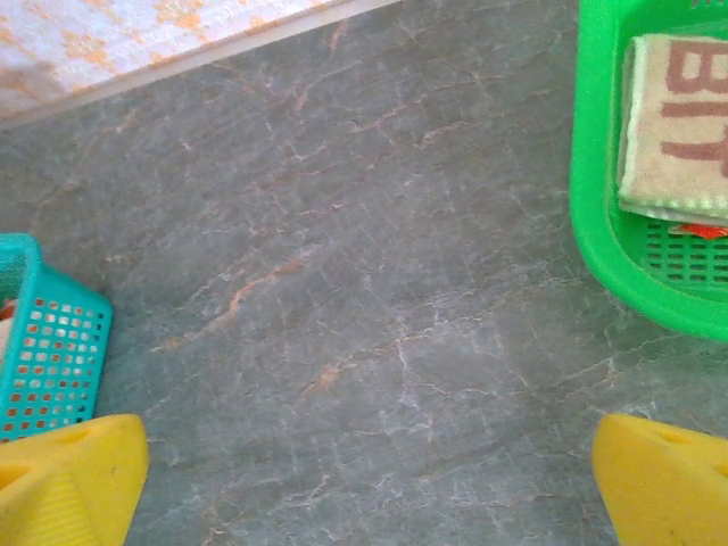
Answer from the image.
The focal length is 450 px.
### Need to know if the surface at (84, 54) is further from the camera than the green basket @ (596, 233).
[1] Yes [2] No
[1]

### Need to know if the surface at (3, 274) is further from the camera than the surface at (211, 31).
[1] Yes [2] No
[2]

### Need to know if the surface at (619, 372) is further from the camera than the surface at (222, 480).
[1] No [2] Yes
[1]

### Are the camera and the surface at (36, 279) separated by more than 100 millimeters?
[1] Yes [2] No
[1]

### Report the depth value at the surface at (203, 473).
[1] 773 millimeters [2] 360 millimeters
[2]

